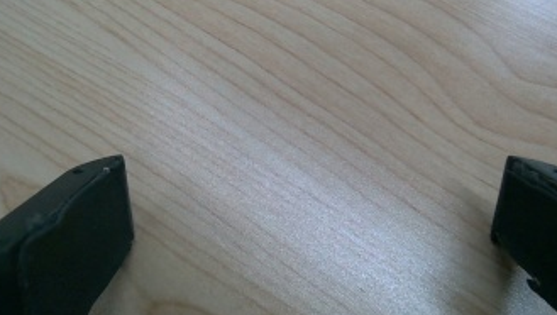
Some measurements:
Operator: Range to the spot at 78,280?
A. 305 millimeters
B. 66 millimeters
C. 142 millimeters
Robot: B. 66 millimeters
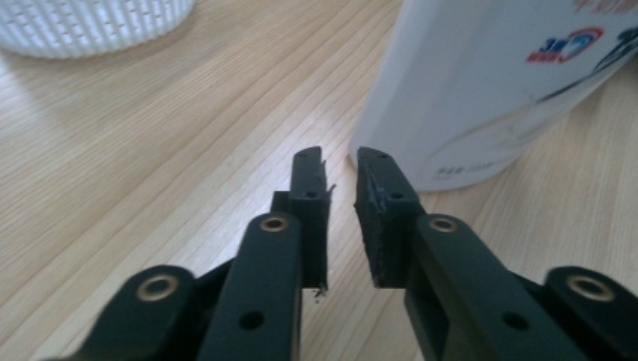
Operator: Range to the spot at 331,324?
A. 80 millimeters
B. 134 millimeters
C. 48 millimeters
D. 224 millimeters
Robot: B. 134 millimeters
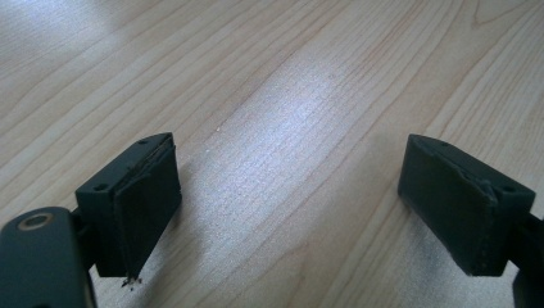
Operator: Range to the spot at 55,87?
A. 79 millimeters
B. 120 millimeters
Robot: B. 120 millimeters
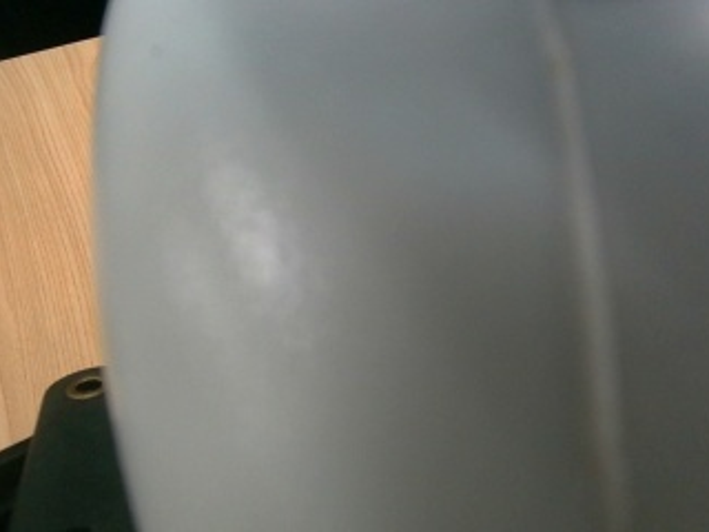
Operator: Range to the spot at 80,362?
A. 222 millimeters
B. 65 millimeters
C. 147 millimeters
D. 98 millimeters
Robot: A. 222 millimeters
